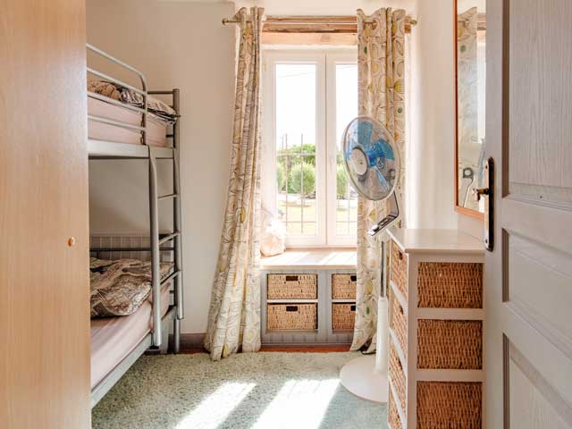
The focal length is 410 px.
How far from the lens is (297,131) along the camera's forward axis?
324 cm

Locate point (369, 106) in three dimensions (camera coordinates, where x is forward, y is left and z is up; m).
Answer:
(2.69, -0.55, 0.71)

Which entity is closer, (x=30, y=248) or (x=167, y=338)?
(x=30, y=248)

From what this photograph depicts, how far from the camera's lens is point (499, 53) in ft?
3.27

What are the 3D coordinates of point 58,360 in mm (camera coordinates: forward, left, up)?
(1057, 592, -381)

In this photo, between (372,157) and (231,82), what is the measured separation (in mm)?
1305

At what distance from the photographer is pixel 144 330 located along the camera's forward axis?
2131mm

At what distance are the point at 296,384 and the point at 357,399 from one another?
36 cm

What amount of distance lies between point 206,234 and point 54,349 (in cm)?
186

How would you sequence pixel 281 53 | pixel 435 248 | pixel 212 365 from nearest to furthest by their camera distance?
pixel 435 248 < pixel 212 365 < pixel 281 53

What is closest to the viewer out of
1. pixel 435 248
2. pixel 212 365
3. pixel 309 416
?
pixel 435 248

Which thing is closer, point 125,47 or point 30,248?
point 30,248

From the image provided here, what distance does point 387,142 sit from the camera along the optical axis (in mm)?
1963

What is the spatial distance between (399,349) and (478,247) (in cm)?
50

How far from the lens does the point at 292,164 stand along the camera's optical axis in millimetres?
3270

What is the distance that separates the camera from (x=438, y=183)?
7.82 ft

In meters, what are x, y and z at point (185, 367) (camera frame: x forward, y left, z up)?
(2.53, 0.63, -0.95)

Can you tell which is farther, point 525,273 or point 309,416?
point 309,416

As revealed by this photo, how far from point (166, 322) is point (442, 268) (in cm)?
181

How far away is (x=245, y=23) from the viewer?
105 inches

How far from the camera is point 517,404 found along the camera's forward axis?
2.97ft

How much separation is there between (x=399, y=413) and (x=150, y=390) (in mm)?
1395

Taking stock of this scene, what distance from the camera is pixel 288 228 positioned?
131 inches
